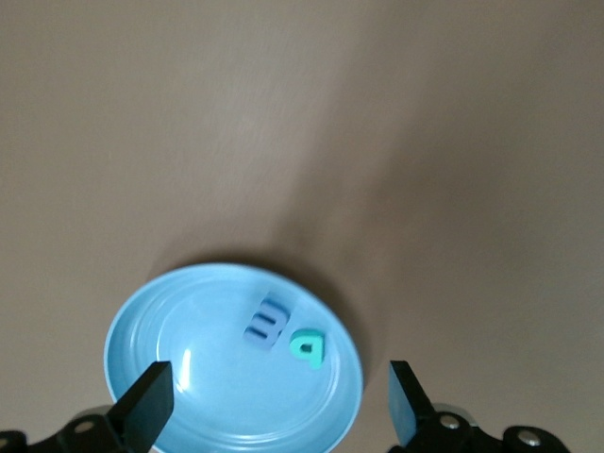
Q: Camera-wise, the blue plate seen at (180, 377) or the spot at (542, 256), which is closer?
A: spot at (542, 256)
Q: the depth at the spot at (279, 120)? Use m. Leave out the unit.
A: 0.236
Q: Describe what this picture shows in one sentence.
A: A light blue plate holding two foam-like letter shapes, one blue and one teal green, sits on a plain beige surface between the black jaws of a gripper.
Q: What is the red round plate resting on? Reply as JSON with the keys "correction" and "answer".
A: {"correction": "The round plate is light blue, not red.", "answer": "It rests on a plain beige surface."}
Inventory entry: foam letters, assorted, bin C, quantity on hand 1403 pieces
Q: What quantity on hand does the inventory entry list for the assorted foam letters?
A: 1403 pieces
